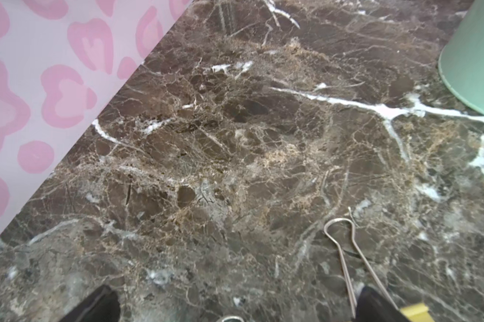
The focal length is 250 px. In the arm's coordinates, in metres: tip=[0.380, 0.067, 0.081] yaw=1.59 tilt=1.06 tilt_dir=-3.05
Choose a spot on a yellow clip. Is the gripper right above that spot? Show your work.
Yellow clip: pixel (417, 314)
Where the gripper would land: (249, 311)
Error right in the image: about 0.090 m
Error up in the image: about -0.004 m
Image right, in the arm's axes = (cos(yaw), sin(yaw)) = (cos(1.59), sin(1.59)) = (-0.019, 1.000)
Image up, in the arm's axes = (-sin(yaw), cos(yaw)) = (-1.000, -0.019)
Move = error right * image right + error up * image up = 0.090 * (-0.019, 1.000) + (-0.004) * (-1.000, -0.019) = (0.002, 0.090) m
Goal = tip + move = (0.380, 0.067) + (0.002, 0.090) = (0.382, 0.157) m
Distance to move = sqrt(0.002^2 + 0.090^2) = 0.090 m
Lined up (within 0.02 m)? 0.090 >= 0.02, so no
